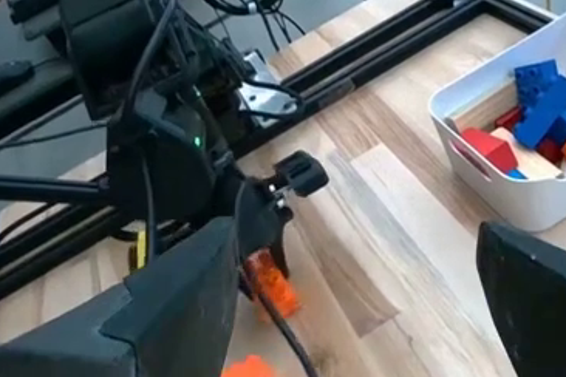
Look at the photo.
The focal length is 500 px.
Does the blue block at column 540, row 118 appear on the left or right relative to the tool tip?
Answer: right
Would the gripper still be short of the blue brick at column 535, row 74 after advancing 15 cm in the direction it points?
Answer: Yes
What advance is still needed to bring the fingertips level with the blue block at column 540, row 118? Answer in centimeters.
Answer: 32.2
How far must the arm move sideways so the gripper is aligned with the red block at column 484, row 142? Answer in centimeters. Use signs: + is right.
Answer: +13.7
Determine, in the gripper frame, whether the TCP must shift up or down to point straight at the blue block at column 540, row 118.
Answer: down
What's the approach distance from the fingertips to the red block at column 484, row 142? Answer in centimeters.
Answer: 32.0
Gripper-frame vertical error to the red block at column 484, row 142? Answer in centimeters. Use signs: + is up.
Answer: -8.9
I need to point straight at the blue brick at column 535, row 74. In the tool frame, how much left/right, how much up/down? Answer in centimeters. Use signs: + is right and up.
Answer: (+19.5, -3.8)
